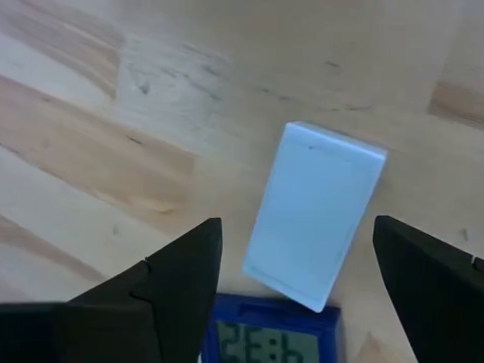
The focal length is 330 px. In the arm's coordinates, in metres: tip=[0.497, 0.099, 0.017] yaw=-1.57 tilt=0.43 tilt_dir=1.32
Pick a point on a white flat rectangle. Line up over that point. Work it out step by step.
White flat rectangle: pixel (314, 214)
Going straight down, the gripper lands at: (312, 230)
Gap right in the picture ≈ 0.001 m
Gap up in the picture ≈ 0.006 m
Picture right, in the arm's axes = (cos(yaw), sin(yaw)) = (cos(-1.57), sin(-1.57)) = (0.001, -1.000)
Picture up, in the arm's axes = (-sin(yaw), cos(yaw)) = (1.000, 0.001)
Move = gap right × picture right + gap up × picture up = 0.001 × (0.001, -1.000) + 0.006 × (1.000, 0.001) = (0.006, -0.001) m
New position = tip + move = (0.497, 0.099) + (0.006, -0.001) = (0.503, 0.098) m
Distance to move = √(0.006² + (-0.001)²) = 0.006 m
Lined up already (within 0.02 m)? 0.006 < 0.02, so yes
